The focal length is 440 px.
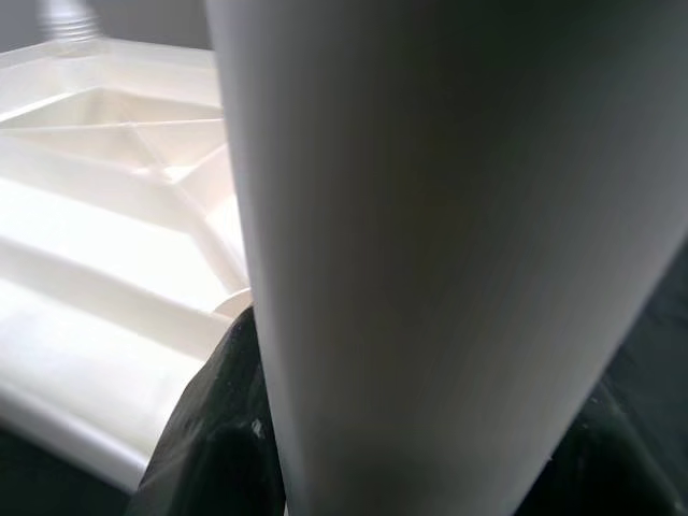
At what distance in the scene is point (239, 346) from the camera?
6.6 cm

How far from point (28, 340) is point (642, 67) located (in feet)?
0.749

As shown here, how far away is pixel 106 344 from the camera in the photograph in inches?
7.40

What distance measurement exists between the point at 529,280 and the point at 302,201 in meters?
0.030

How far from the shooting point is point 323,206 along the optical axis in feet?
0.174

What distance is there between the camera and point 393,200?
0.049m

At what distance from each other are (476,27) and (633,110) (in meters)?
0.021

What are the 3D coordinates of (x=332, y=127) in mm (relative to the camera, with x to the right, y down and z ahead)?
(-1, -14, 49)

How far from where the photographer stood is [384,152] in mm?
48

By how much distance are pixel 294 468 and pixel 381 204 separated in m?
0.042

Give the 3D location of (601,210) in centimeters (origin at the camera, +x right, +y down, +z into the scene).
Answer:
(3.1, -0.5, 5.3)

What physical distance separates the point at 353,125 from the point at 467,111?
1.2 cm

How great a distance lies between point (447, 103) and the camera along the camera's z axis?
45mm

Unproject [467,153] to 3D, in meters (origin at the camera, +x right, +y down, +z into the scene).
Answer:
(0.013, -0.011, 0.047)

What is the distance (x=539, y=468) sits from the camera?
0.202 feet

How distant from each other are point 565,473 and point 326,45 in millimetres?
63

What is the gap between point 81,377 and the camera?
0.568ft

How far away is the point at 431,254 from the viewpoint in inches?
2.02
